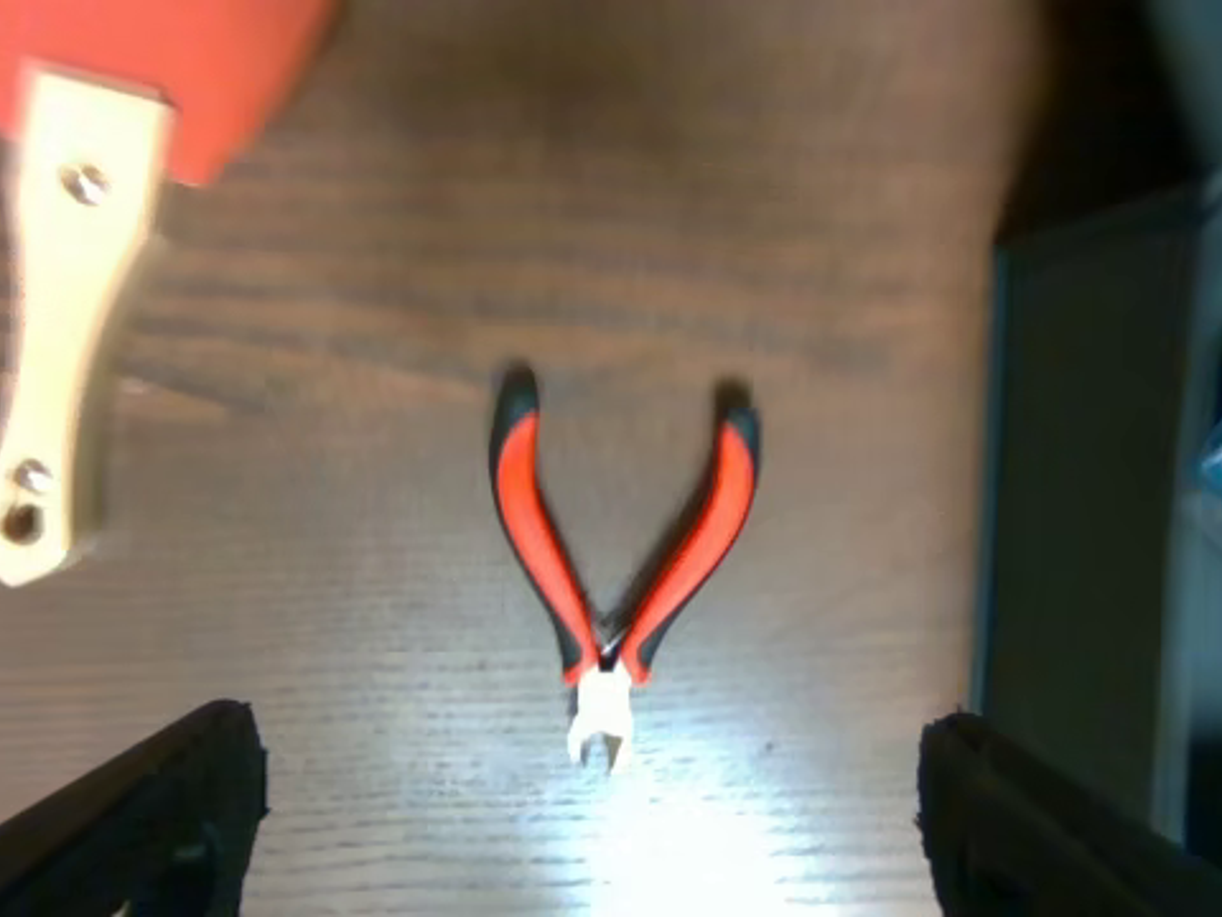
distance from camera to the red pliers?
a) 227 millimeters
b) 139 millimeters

a

